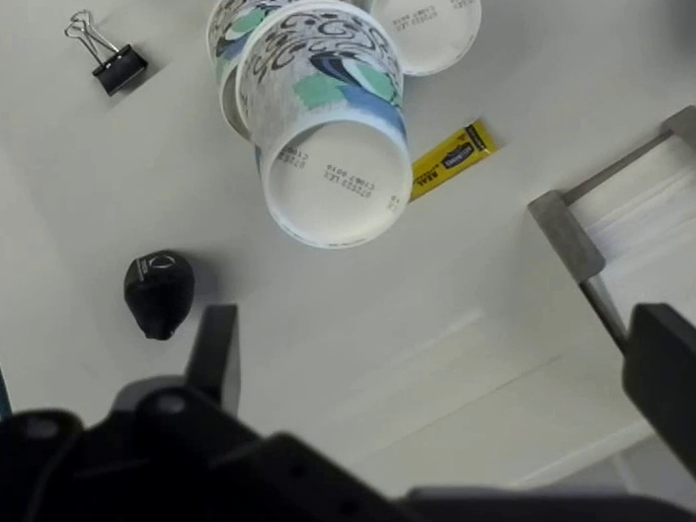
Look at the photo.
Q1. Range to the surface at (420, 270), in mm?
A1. 618

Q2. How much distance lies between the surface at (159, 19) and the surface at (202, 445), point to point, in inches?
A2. 17

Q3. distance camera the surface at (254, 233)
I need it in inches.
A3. 23

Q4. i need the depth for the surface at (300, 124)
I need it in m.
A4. 0.30

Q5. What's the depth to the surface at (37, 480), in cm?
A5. 9

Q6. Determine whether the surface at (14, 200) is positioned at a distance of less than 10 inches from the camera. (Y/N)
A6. N

